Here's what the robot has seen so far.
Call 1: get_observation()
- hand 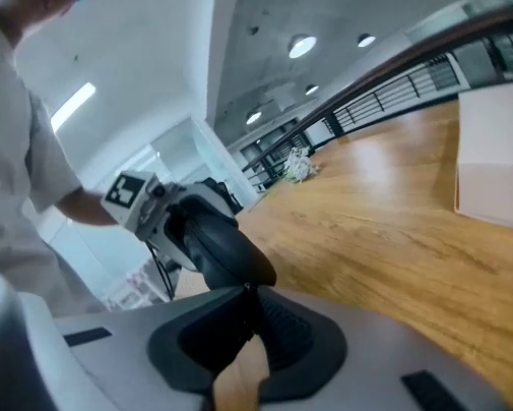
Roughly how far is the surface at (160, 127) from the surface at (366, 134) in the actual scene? 2.88m
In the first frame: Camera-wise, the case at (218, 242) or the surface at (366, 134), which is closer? the case at (218, 242)
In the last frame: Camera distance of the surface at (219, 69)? 1.45m
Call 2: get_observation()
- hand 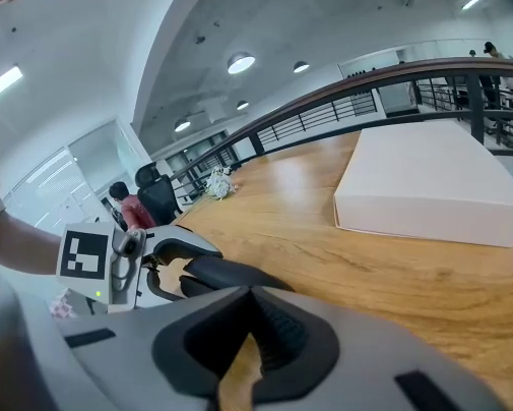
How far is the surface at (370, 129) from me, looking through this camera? 0.32m
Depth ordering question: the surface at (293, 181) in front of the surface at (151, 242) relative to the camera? no
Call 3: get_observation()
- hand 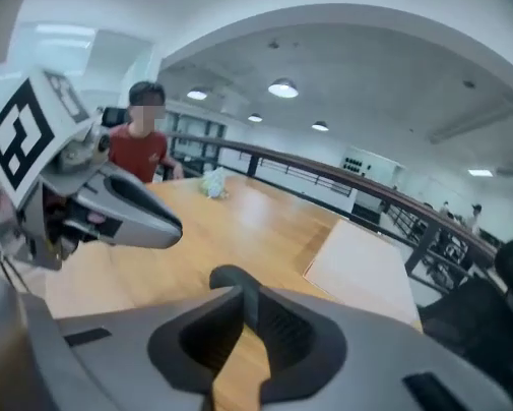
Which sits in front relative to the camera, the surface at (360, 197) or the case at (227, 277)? the case at (227, 277)
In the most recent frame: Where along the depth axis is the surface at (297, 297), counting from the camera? 0.08m
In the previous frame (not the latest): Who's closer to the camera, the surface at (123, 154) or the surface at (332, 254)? the surface at (332, 254)
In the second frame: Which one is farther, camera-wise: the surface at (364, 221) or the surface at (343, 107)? the surface at (343, 107)
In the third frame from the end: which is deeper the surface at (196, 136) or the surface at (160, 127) the surface at (196, 136)
